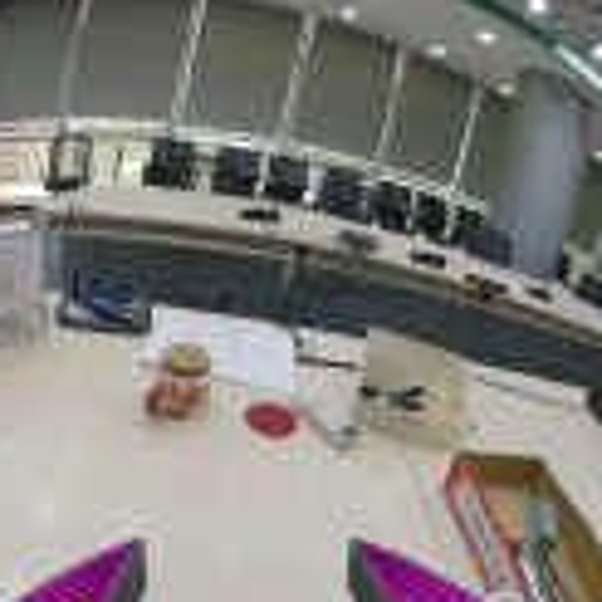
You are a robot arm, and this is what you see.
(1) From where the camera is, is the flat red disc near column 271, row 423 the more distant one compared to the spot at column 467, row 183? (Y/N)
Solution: N
